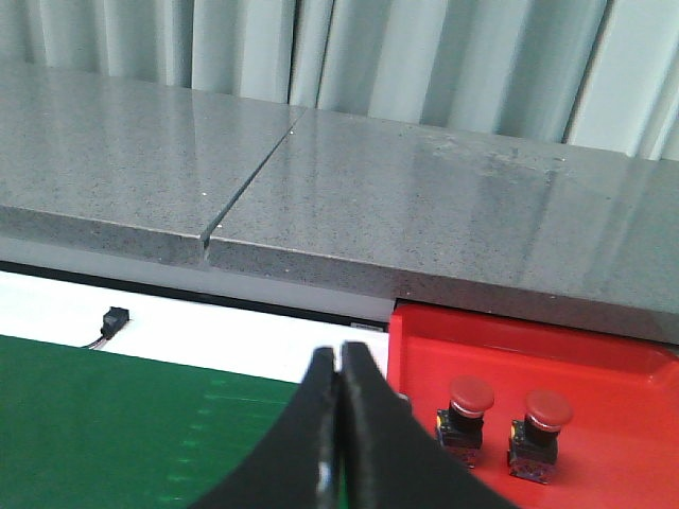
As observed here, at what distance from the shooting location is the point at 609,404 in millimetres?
550

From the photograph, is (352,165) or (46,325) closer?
(46,325)

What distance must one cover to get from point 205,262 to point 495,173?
54.8 centimetres

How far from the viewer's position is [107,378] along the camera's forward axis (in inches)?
16.13

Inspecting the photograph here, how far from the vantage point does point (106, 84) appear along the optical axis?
111.5cm

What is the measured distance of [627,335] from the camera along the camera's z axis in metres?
0.574

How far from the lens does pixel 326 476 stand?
67 millimetres

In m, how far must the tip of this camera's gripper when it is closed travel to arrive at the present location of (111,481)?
0.287

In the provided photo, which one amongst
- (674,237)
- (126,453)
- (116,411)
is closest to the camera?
(126,453)

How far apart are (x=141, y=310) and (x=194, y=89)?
0.701 m

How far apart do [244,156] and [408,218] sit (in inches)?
11.77

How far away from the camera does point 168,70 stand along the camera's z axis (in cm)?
115.4

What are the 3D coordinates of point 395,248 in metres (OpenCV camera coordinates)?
(0.069, 0.007, 0.608)

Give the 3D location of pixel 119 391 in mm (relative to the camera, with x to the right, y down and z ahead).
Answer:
(-165, 113, 399)

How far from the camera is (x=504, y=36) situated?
1077 millimetres

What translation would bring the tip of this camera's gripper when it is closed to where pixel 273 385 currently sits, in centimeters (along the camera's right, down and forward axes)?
(-5.4, 8.4, 30.8)

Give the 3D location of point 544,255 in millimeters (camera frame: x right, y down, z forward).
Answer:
(254, 15, 640)

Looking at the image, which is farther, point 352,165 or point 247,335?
point 352,165

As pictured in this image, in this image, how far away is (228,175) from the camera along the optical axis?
2.477 ft

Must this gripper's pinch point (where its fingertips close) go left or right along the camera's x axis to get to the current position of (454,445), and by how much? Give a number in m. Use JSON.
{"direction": "right", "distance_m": 0.097}

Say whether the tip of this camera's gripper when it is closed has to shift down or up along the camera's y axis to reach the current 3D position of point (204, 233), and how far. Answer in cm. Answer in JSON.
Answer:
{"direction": "up", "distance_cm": 4.2}

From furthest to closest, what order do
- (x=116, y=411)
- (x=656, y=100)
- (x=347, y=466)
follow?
1. (x=656, y=100)
2. (x=116, y=411)
3. (x=347, y=466)

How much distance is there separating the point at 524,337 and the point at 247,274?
1.071 ft

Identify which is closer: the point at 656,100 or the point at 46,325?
the point at 46,325

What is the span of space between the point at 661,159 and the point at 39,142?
1.184 m

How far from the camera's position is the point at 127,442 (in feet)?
1.186

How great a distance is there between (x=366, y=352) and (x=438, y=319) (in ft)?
1.671
